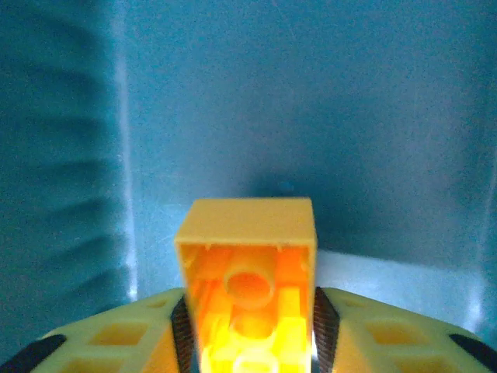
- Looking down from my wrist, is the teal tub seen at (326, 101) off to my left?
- no
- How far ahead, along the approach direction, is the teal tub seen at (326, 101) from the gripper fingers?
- 0.035 meters along the approach axis.
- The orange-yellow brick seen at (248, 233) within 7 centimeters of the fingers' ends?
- yes
